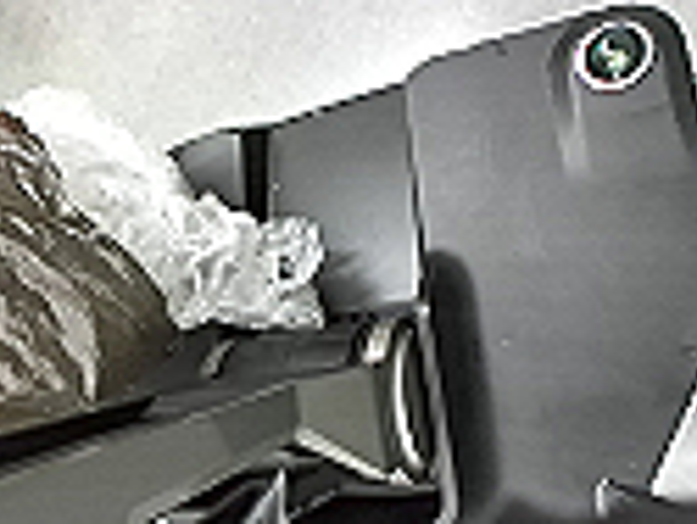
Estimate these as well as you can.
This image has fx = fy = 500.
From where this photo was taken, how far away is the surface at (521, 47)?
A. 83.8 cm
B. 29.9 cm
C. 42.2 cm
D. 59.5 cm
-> C
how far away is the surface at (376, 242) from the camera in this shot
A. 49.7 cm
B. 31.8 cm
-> A
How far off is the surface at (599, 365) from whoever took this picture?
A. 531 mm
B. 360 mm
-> B
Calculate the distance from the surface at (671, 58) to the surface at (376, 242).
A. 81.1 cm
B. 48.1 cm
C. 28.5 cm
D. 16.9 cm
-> C
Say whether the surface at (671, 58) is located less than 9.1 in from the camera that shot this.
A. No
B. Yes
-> A
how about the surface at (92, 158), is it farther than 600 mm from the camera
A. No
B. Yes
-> A
